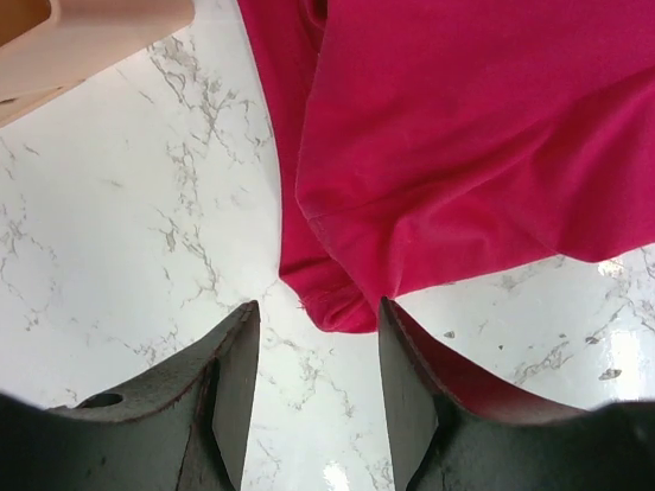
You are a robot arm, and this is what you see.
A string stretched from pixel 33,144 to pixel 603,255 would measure 26.9 cm.
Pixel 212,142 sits 21.9 cm from the camera.
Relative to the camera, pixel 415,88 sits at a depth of 17.2 cm.
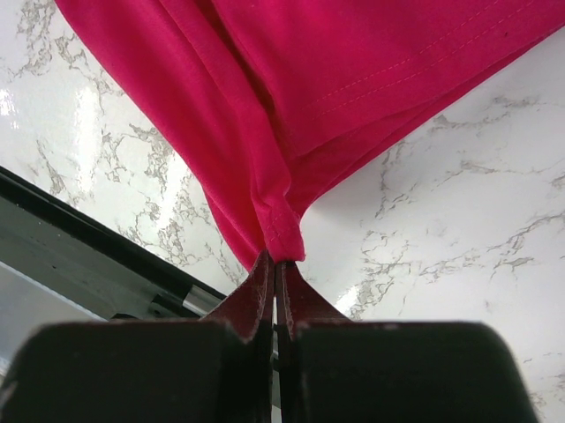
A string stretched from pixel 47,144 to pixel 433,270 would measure 28.6 cm.
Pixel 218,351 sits 3.5 cm from the camera.
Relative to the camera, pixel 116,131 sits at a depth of 22.6 cm.
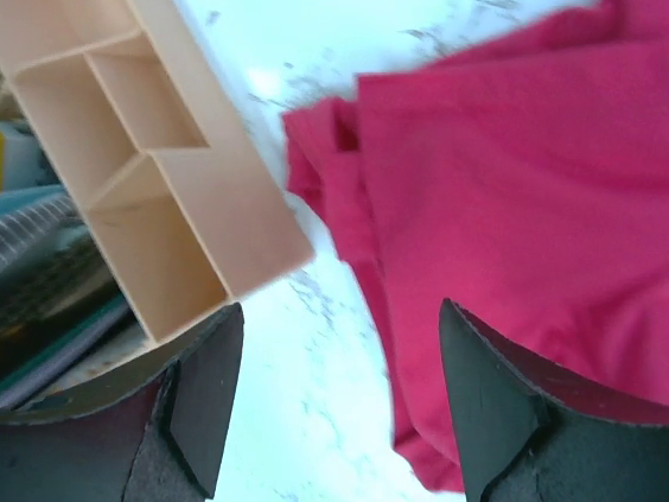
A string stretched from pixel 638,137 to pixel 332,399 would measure 23.3 cm.
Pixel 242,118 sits 29.7 cm from the camera.
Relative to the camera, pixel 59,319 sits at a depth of 39.4 cm.
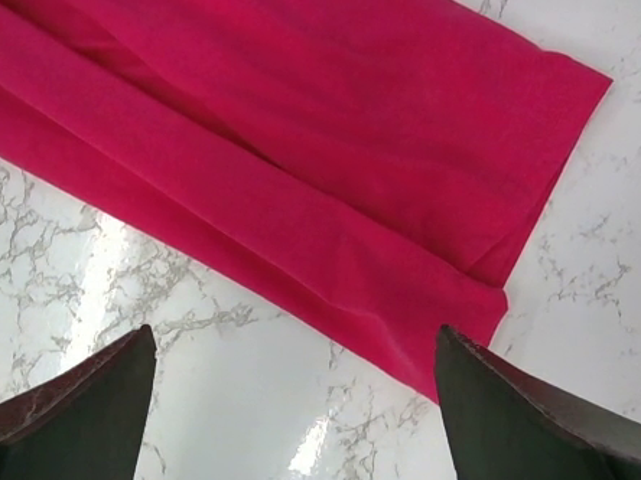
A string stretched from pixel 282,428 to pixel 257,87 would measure 19.2 cm.
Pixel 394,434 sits 31.9 cm from the camera.
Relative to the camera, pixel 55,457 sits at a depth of 8.6 cm.
